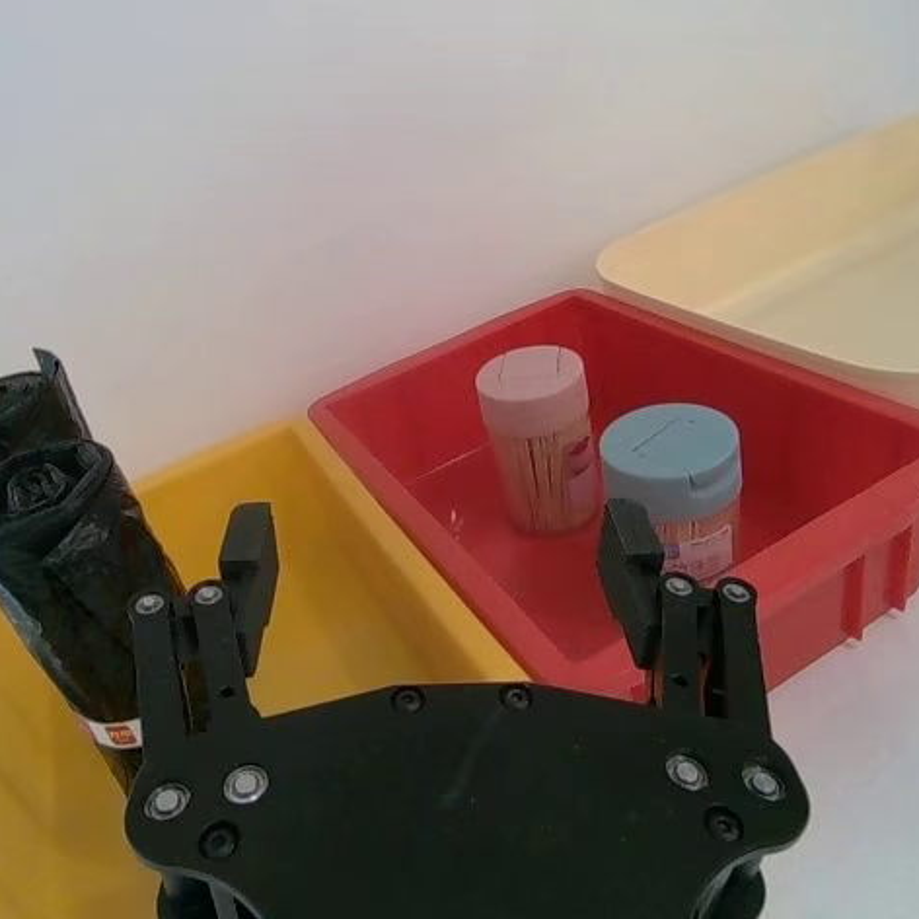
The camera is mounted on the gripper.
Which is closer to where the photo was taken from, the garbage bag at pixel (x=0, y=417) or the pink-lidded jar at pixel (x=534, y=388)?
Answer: The nearer one is the garbage bag.
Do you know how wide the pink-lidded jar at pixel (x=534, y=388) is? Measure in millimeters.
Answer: Approximately 45 millimeters.
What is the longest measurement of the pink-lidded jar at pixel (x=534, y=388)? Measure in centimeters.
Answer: Roughly 9.0 centimeters at its longest.
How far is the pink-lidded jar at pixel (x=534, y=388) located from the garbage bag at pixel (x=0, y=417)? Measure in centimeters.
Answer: They're about 20.8 centimeters apart.
